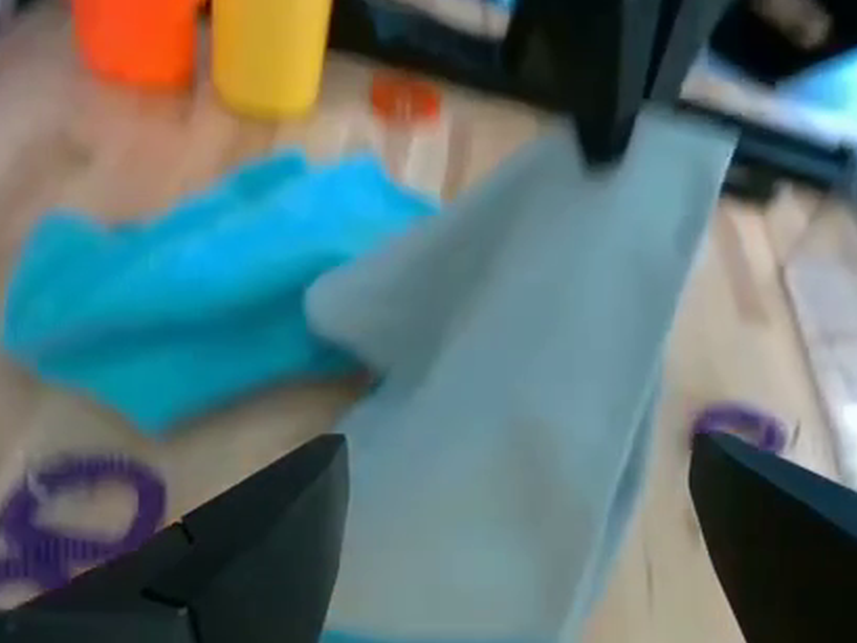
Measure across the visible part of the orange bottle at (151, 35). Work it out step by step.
Physical size ≈ 7.1 cm
Endpoints: (76, 35), (195, 35)
Size in pixels = 195 - 76 = 119 px
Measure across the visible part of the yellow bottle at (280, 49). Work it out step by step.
Physical size ≈ 6.9 cm
Endpoints: (212, 49), (323, 49)
Size in pixels = 323 - 212 = 111 px
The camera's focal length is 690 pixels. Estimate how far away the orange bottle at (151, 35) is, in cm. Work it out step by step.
Depth = focal length · physical size / size in pixels = 690 · 7.1 / 119 = 41.2 cm
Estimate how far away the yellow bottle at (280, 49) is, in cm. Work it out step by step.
Depth = focal length · physical size / size in pixels = 690 · 6.9 / 111 = 42.9 cm
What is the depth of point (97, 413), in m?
0.29
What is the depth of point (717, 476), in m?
0.10
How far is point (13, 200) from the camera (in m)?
0.35
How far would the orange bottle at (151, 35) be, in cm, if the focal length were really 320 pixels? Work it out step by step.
Depth = focal length · physical size / size in pixels = 320 · 7.1 / 119 = 19.1 cm
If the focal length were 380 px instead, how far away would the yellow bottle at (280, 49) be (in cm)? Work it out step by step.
Depth = focal length · physical size / size in pixels = 380 · 6.9 / 111 = 23.6 cm
